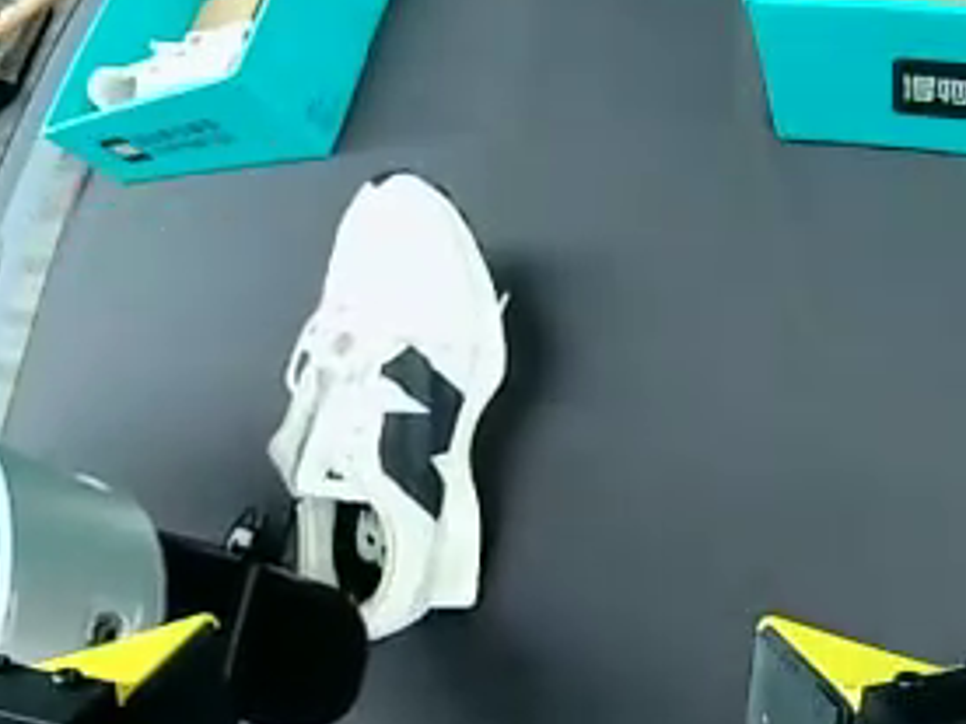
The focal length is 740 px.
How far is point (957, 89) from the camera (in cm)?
34.8
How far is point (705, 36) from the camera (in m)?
0.514
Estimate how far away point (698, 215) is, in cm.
47.9
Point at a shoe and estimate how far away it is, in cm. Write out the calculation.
Position in the image: (393, 375)
Edge pixels: (291, 394), (482, 417)
Size in the image = sqrt((482 - 291)^2 + (417 - 394)^2) = 192 px
True size ≈ 11.6 cm
Depth = focal length * true size / size in the image = 740 * 11.6 / 192 = 44.7 cm
